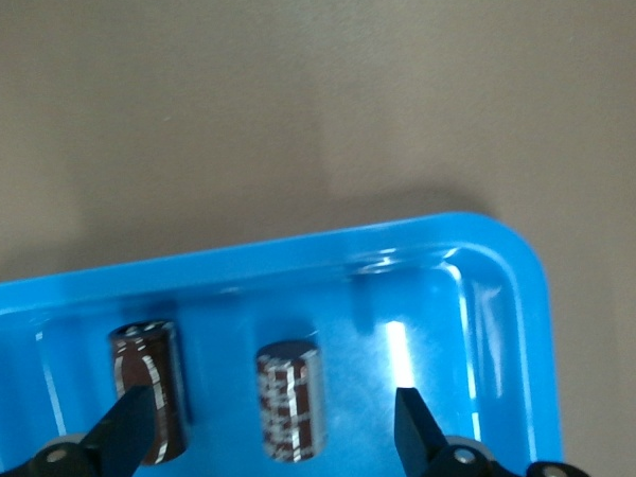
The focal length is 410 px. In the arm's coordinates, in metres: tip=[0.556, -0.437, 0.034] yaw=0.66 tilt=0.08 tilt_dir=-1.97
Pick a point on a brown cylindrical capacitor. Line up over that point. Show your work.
Brown cylindrical capacitor: at (288, 365)
Where the gripper would land: (277, 396)
Gap right in the picture ≈ 0.005 m
Gap up in the picture ≈ 0.014 m
Picture right, in the arm's axes = (cos(yaw), sin(yaw)) = (cos(0.66), sin(0.66)) = (0.790, 0.613)
Picture up, in the arm's axes = (-sin(yaw), cos(yaw)) = (-0.613, 0.790)
Move = gap right * picture right + gap up * picture up = 0.005 * (0.790, 0.613) + 0.014 * (-0.613, 0.790) = (-0.005, 0.014) m
New position = tip + move = (0.556, -0.437) + (-0.005, 0.014) = (0.551, -0.423) m
Distance to move = sqrt((-0.005)^2 + 0.014^2) = 0.015 m
Lined up before the move (within 0.02 m)? 0.015 < 0.02, so yes
